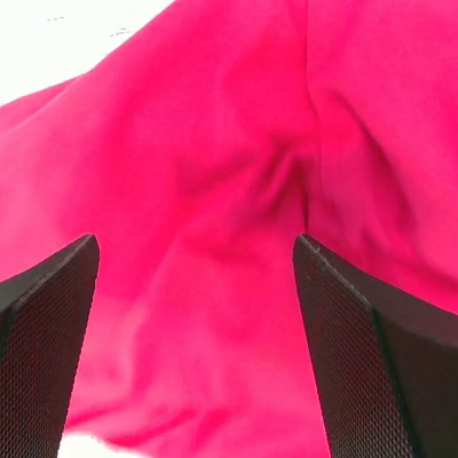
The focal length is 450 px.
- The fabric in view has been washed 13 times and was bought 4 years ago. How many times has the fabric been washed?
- 13 times
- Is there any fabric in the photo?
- Yes, there is.
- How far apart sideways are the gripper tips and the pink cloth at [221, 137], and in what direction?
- About 1.1 centimetres to the right.
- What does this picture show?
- A wrinkled bright pink cloth lies on a white surface, with two dark gripper fingers reaching in from the lower corners.
